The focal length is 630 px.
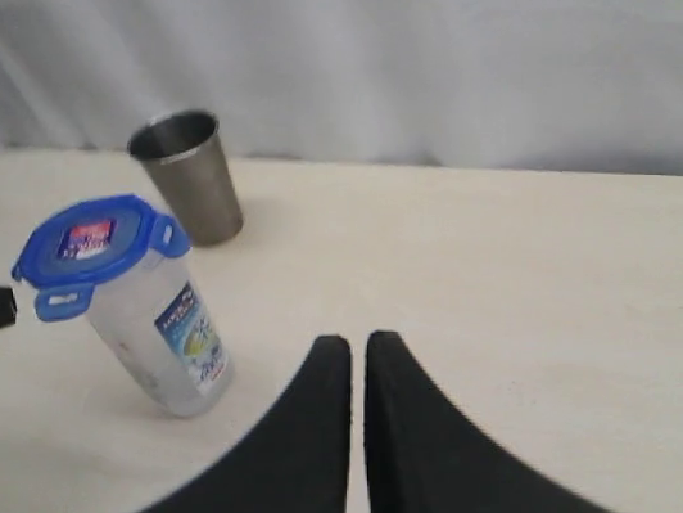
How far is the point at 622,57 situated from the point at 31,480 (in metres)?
0.589

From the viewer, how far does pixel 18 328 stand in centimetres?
61.4

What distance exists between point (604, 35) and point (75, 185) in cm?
62.0

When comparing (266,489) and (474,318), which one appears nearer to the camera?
(266,489)

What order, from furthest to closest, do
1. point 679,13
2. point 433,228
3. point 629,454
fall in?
1. point 433,228
2. point 679,13
3. point 629,454

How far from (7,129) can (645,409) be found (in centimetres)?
88.9

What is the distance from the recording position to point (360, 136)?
69.5 cm

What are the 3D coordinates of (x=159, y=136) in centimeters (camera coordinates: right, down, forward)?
(-18.4, -12.1, 63.7)

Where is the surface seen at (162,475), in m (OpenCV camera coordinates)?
(-0.131, 0.159, 0.471)

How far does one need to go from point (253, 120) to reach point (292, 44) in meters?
0.121

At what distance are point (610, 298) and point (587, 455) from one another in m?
0.138

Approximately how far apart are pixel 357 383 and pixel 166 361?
361 millimetres

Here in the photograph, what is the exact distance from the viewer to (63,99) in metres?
0.831

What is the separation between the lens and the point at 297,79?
26.40 inches

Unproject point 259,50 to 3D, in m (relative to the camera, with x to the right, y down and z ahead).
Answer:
(-0.086, -0.218, 0.663)

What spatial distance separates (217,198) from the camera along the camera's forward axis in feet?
2.063

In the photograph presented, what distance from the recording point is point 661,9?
20.17 inches

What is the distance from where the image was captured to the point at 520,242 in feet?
1.866

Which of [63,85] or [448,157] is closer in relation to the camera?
[448,157]

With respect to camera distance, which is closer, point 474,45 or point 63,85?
point 474,45

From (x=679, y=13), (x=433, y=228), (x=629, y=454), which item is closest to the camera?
(x=629, y=454)

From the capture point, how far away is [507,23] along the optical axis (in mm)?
558

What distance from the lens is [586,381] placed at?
461 mm
